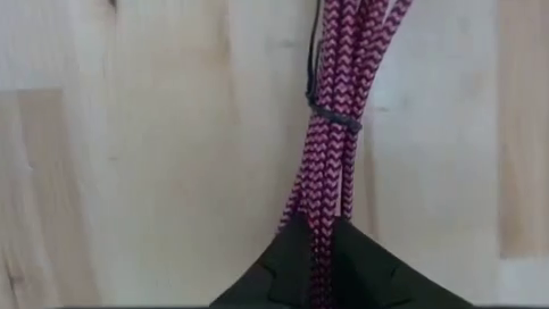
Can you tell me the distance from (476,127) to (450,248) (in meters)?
0.042

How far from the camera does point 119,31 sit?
11.6 centimetres

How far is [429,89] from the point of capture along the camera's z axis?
11.9 cm

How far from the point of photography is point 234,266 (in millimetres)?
124

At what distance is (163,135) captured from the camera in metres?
0.119

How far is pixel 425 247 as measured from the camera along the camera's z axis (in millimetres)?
124

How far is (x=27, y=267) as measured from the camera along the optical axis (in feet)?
0.402

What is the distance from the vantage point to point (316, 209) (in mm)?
102

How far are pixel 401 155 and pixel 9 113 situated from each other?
4.97 inches

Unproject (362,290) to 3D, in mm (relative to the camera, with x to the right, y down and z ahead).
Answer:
(16, 25, 67)

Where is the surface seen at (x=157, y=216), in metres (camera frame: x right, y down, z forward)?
(-0.039, 0.020, 0.122)

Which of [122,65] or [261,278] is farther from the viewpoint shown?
[122,65]

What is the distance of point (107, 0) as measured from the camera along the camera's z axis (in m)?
0.115

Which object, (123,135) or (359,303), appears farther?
(123,135)

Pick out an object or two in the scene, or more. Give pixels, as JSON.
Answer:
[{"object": "red braided USB cable", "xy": [330, 122]}]

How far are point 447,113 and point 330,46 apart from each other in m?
0.046

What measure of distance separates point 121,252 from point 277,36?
8.7 centimetres
